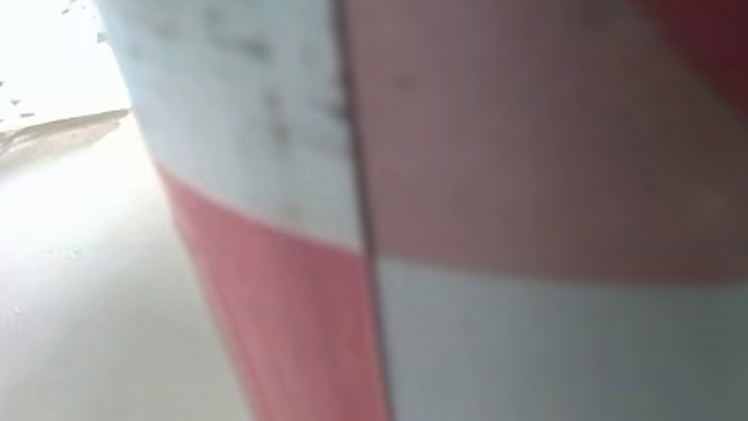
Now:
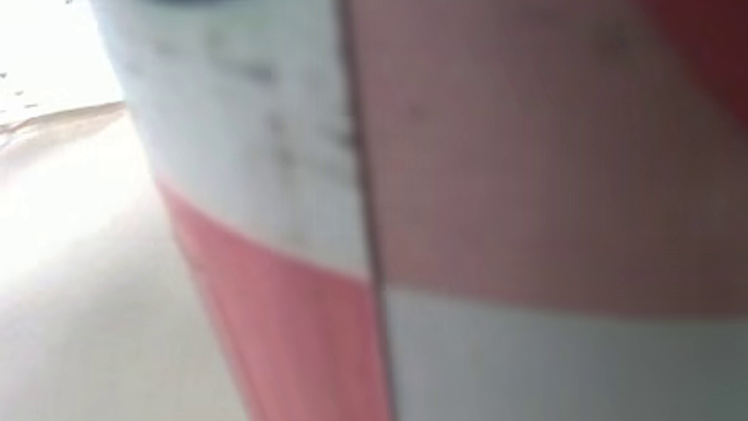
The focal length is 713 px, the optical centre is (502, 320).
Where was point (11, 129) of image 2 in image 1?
[7, 138]
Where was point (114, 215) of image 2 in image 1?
[111, 223]
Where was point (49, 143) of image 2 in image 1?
[45, 151]
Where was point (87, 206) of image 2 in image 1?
[84, 214]
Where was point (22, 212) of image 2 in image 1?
[18, 220]
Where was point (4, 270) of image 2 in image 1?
[0, 277]
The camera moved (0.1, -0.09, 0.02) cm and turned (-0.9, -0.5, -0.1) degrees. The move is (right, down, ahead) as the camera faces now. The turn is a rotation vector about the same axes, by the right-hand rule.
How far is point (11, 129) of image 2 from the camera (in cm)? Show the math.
In image 1: (7, 138)
Lens distortion: small
Corrected for the turn = (7, 138) rotated by (0.9, 0.5, 0.1) degrees = (14, 126)
Disparity in x = 14 - 11 = 3 px, too small to triangulate
Depth ≈ 21.9 cm
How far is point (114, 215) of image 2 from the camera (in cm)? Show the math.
In image 1: (111, 223)
Lens distortion: small
Corrected for the turn = (111, 223) rotated by (0.9, 0.5, 0.1) degrees = (118, 211)
Disparity in x = 118 - 114 = 4 px, too small to triangulate
Depth ≈ 18.2 cm
